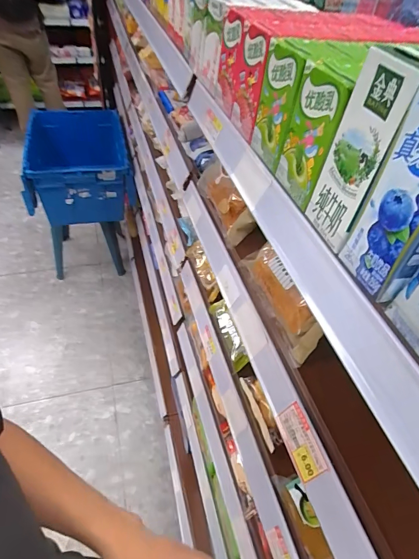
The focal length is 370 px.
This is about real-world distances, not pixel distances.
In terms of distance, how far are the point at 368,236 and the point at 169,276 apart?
914mm

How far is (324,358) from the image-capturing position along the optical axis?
16.09 inches

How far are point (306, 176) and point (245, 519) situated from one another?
2.105 ft

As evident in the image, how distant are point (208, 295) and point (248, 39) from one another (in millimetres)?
458

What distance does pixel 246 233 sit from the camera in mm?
552

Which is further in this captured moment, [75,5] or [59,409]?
[75,5]

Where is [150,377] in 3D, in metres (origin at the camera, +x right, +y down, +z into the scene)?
(-0.270, 0.448, 1.674)

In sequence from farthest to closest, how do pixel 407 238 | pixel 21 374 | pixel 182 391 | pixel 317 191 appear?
pixel 21 374, pixel 182 391, pixel 317 191, pixel 407 238

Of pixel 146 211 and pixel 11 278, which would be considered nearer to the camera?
pixel 146 211

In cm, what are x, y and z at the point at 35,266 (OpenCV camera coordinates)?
(-99.9, -7.3, 211.1)

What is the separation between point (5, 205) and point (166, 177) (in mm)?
1830

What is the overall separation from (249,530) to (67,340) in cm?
139.5

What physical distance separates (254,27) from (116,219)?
1415mm

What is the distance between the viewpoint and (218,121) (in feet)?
1.537

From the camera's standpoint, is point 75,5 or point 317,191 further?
point 75,5

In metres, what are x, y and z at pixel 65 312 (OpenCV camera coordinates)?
(-0.752, 0.175, 1.921)

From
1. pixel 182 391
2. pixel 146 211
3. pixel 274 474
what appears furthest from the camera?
pixel 146 211

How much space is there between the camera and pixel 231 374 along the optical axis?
24.32 inches

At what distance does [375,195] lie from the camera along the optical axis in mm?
235

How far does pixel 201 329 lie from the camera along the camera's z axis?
2.349 feet

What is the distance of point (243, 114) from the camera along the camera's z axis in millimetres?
409

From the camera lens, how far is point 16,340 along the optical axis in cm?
176.8

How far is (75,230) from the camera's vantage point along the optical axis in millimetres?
2289
